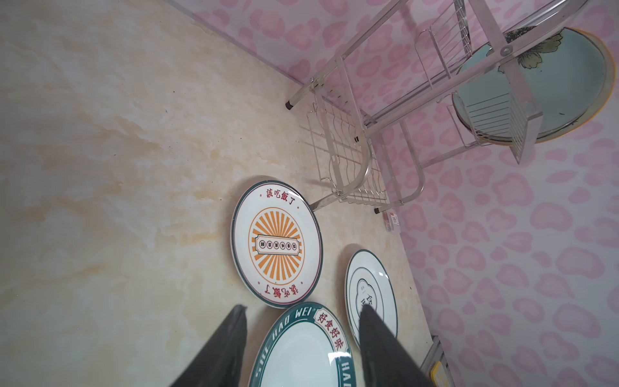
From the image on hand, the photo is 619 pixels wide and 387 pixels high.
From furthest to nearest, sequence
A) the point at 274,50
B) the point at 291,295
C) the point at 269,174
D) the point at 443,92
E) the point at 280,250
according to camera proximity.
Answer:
the point at 274,50, the point at 269,174, the point at 280,250, the point at 291,295, the point at 443,92

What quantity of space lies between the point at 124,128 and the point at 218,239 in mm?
158

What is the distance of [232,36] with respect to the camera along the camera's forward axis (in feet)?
1.455

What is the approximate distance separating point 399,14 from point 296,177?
0.425 meters

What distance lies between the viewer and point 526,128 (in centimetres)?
25.1

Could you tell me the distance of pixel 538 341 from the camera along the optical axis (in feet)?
1.822

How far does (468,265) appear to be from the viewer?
2.161 feet

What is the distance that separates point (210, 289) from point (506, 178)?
0.789 metres

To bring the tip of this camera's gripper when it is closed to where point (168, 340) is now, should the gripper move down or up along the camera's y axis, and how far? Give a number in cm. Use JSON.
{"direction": "down", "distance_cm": 8.3}

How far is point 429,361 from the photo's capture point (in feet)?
1.956

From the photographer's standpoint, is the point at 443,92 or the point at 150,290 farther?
the point at 443,92

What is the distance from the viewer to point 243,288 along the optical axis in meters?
0.286

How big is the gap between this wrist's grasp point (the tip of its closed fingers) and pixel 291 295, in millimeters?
247

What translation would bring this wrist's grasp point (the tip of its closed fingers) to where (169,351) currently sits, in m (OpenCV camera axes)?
(-0.127, 0.092, 0.115)

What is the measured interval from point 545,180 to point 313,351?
707mm

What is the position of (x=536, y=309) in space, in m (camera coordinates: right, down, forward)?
(0.610, 0.280, 0.560)

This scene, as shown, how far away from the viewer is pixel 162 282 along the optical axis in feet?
0.732

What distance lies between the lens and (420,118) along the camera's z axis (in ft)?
2.528

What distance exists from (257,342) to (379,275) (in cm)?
34.4

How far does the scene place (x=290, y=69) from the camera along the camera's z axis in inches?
21.98

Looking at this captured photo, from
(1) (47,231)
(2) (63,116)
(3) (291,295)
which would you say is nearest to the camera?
(1) (47,231)

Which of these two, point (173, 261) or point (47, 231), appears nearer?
point (47, 231)

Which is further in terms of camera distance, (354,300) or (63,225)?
(354,300)

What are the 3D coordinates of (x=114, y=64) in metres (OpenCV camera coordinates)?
(-0.222, -0.144, 0.257)

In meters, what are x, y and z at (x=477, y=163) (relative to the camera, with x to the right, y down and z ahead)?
(0.537, -0.087, 0.656)

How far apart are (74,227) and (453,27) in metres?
0.815

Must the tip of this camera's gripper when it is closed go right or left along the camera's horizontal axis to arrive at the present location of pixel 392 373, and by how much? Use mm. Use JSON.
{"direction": "right", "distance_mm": 27}
